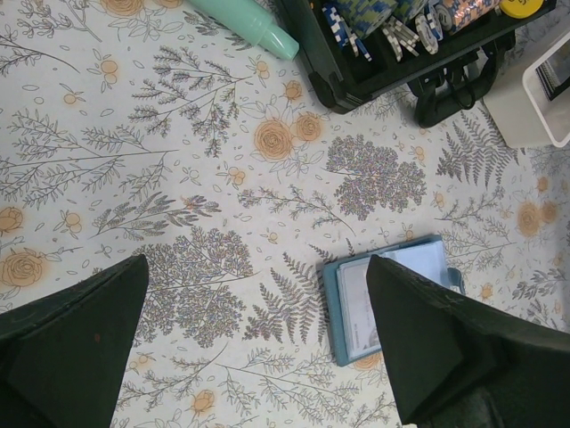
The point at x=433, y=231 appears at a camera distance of 17.6 inches.
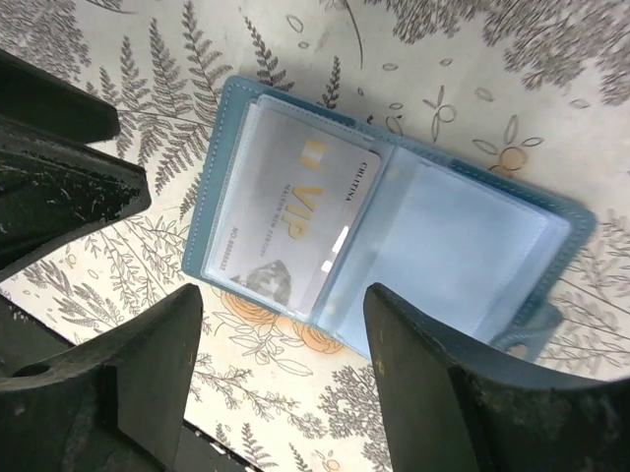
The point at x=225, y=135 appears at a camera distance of 7.4 inches.
